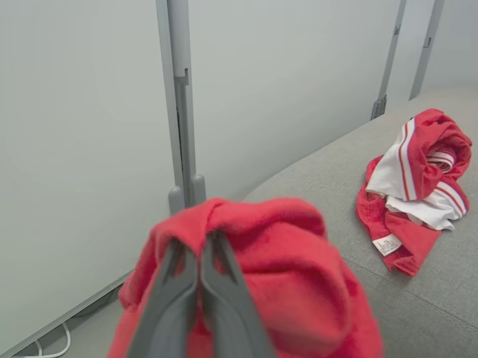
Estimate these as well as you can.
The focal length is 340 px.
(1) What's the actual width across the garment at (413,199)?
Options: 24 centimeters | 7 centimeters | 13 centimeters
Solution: 13 centimeters
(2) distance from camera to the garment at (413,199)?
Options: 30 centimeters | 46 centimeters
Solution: 46 centimeters
